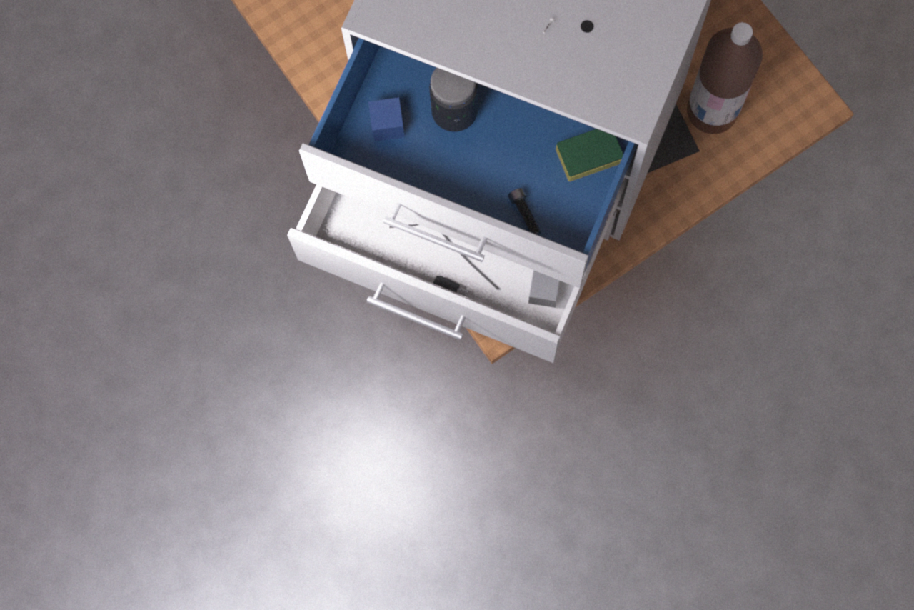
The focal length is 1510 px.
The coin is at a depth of 2.1 metres.
